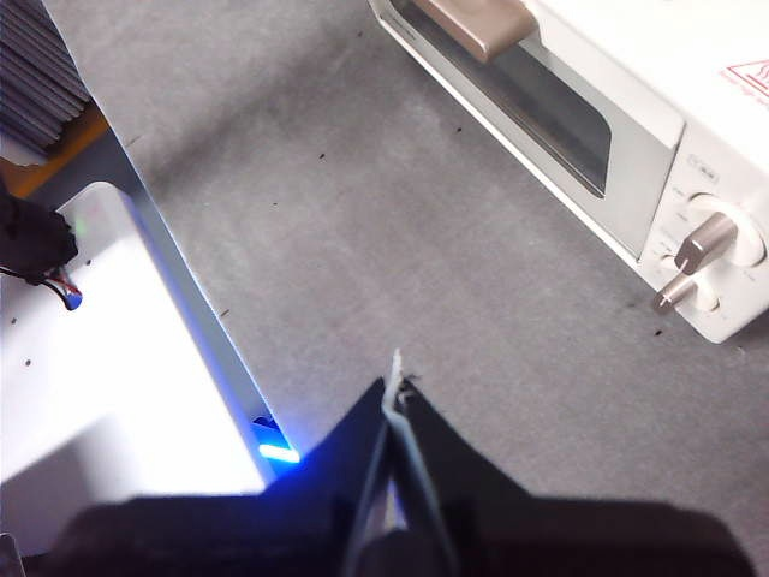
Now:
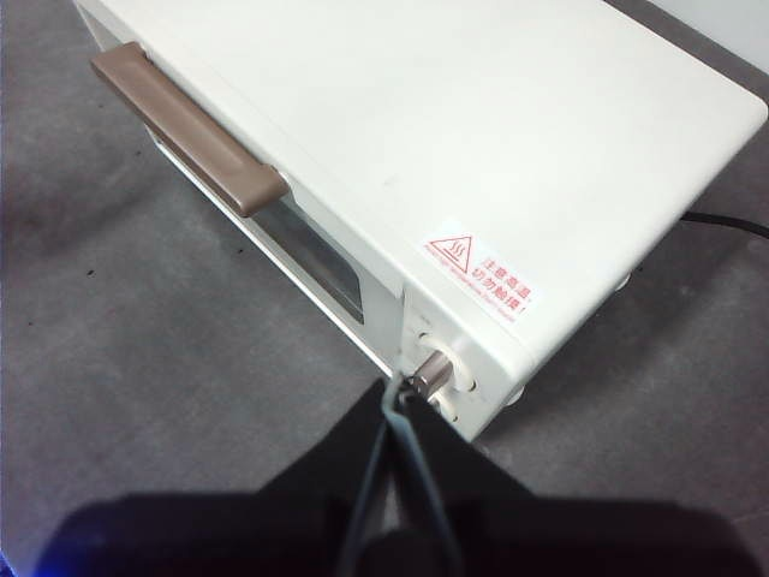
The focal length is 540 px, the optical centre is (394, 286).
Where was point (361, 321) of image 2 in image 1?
[600, 195]
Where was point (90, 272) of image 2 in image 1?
[322, 155]
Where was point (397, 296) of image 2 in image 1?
[668, 145]
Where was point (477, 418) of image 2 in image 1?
[753, 304]
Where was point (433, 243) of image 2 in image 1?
[731, 68]
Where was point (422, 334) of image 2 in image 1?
[696, 195]
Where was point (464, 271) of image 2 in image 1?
out of view
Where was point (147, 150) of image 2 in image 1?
[368, 30]
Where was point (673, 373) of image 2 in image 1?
out of view
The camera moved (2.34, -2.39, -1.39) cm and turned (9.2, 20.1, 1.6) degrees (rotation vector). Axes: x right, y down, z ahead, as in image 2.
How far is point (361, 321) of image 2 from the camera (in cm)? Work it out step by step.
In image 1: (600, 195)
Lens distortion: small
Without the rotation = (600, 195) rotated by (-9.2, -20.1, -1.6) degrees = (398, 284)
Disparity in x = 398 − 361 = 37 px
Pixels from centre = 398 − 394 = 4 px
Depth = (focal length × move right − pixels from centre × move ahead) / disparity = (540 × 2.34 − 4 × (-1.39)) / 37 = (1263.6 − (-5.56)) / 37 = 1269.16 / 37 = 34.3 cm
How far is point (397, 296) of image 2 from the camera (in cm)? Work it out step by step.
In image 1: (668, 145)
Lens distortion: small
Without the rotation = (668, 145) rotated by (-9.2, -20.1, -1.6) degrees = (452, 241)
Disparity in x = 452 − 397 = 55 px
Pixels from centre = 452 − 394 = 58 px
Depth = (focal length × move right − pixels from centre × move ahead) / disparity = (540 × 2.34 − 58 × (-1.39)) / 55 = (1263.6 − (-80.62)) / 55 = 1344.22 / 55 = 24.4 cm
